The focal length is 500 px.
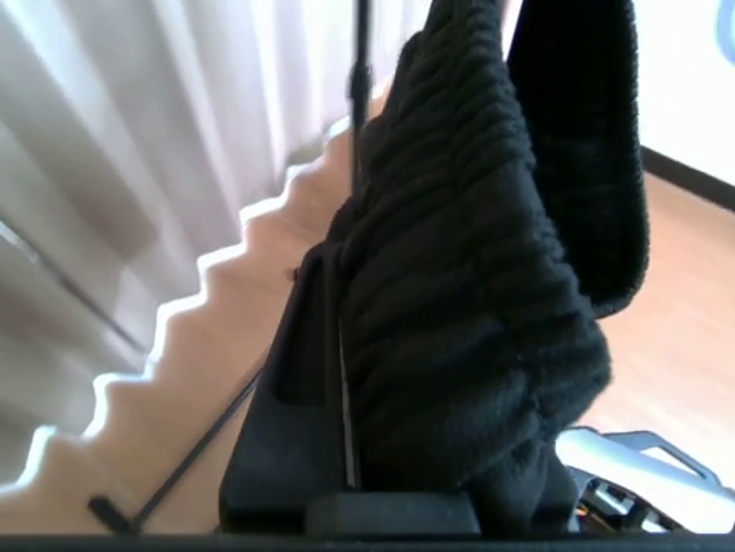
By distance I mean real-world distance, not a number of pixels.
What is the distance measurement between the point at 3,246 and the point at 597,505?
1209 millimetres

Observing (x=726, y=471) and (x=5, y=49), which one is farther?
(x=726, y=471)

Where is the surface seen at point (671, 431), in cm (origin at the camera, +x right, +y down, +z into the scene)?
(76.2, 39.2, 131.4)

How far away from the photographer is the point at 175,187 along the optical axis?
116.2cm

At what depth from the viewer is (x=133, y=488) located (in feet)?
3.894

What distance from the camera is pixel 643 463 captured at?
1023 millimetres

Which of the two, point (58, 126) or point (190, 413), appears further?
point (190, 413)

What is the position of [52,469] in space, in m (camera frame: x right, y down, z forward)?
(-0.792, 0.488, 1.194)

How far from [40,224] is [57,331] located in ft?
0.931

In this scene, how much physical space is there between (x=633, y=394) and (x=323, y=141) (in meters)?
1.174

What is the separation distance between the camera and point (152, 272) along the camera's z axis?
1.222 meters

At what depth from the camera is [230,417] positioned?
127.0cm

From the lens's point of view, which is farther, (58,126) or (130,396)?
(130,396)

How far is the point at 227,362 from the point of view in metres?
1.345

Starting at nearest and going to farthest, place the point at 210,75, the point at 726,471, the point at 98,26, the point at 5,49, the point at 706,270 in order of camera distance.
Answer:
the point at 5,49
the point at 98,26
the point at 210,75
the point at 726,471
the point at 706,270

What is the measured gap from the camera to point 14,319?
0.908 m

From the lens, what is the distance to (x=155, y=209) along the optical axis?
1112mm

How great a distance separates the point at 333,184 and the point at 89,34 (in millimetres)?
938

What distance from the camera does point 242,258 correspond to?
1.497 m

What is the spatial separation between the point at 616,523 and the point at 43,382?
1.236m

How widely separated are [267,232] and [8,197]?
0.839 metres

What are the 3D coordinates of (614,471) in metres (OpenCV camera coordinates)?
(0.481, 0.383, 1.014)

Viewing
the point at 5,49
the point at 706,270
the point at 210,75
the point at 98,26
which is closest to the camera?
the point at 5,49
